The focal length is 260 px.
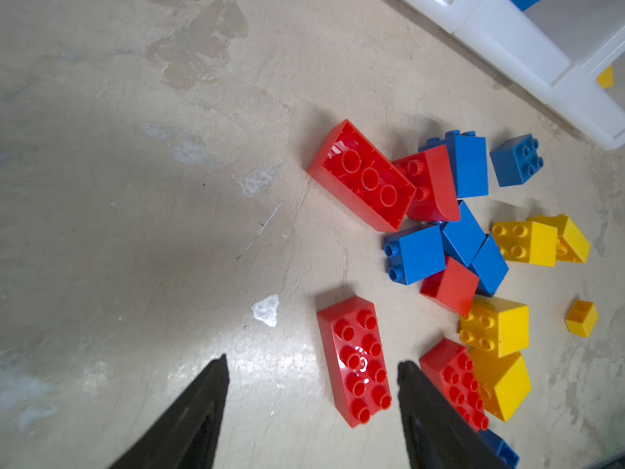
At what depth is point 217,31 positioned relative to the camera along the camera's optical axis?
0.14m

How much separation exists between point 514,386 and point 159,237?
0.852ft

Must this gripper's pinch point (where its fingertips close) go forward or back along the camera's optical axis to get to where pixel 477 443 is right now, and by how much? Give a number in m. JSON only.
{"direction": "back", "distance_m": 0.035}

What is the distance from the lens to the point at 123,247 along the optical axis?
12.6 cm

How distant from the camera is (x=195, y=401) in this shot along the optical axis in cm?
7.4

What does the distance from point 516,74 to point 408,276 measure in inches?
6.70

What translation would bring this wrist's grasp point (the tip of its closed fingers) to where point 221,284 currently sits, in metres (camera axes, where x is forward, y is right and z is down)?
(0.049, -0.050, -0.023)

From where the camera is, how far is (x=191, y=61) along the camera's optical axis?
0.14 meters

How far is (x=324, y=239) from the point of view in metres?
0.17

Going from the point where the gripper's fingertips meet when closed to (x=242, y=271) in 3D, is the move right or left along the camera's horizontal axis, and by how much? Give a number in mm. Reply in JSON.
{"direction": "left", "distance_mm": 40}

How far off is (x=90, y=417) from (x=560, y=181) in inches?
16.54

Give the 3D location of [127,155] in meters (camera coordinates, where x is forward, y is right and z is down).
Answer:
(0.126, -0.089, -0.035)

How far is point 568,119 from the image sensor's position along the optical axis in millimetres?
234

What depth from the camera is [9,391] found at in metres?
0.11

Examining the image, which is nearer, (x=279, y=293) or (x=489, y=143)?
(x=279, y=293)

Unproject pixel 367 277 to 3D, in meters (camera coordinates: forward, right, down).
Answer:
(0.183, 0.038, 0.028)

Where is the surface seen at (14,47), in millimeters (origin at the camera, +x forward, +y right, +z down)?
(109, -125, -74)

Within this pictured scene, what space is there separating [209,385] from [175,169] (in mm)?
99

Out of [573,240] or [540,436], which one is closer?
[573,240]

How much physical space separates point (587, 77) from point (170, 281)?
0.33m

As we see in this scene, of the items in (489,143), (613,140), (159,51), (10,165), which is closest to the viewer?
(10,165)

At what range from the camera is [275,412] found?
158mm

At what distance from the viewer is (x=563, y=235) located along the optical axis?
8.91 inches

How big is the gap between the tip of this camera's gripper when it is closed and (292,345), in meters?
0.07

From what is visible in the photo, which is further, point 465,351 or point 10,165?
point 465,351

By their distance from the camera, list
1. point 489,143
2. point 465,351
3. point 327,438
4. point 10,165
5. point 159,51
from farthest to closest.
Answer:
point 489,143 > point 465,351 > point 327,438 > point 159,51 > point 10,165

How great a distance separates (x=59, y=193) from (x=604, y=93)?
0.39 metres
